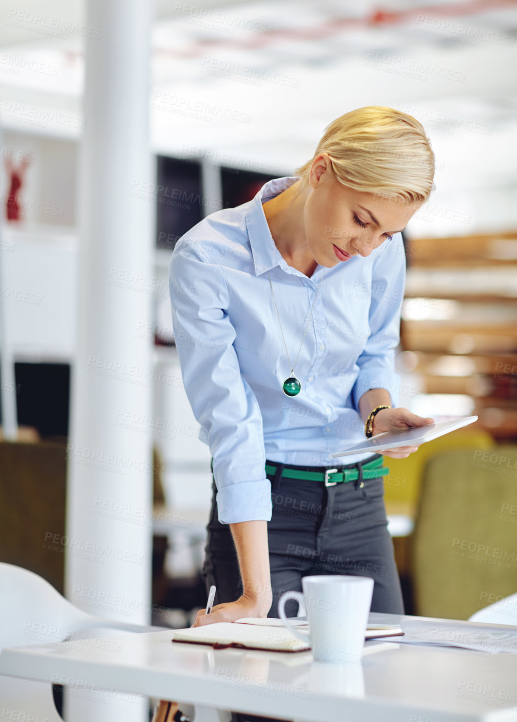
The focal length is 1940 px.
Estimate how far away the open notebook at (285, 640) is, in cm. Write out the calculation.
Opposite edges: (173, 635), (403, 635)
Physical span ~ 35.3 cm
Span in the image = 403 - 173 = 230 px
Distance from the camera = focal length * physical span / span in the image = 1940 * 35.3 / 230 = 297.7 cm
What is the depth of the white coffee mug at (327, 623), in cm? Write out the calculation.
Opposite edges: (278, 609), (369, 609)
Physical span ~ 13.5 cm
Span in the image = 369 - 278 = 91 px
Distance from the camera = focal length * physical span / span in the image = 1940 * 13.5 / 91 = 287.8 cm
